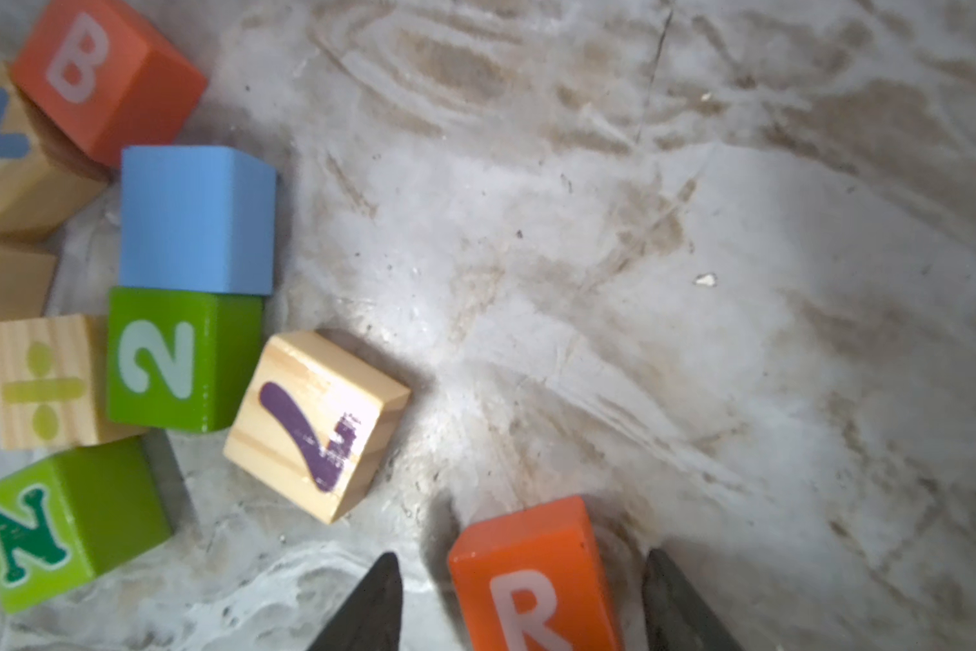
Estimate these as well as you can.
**Is the glared wood block at pixel column 18, row 175 less than 0.06 metres from where the fingers end? (yes/no)**
no

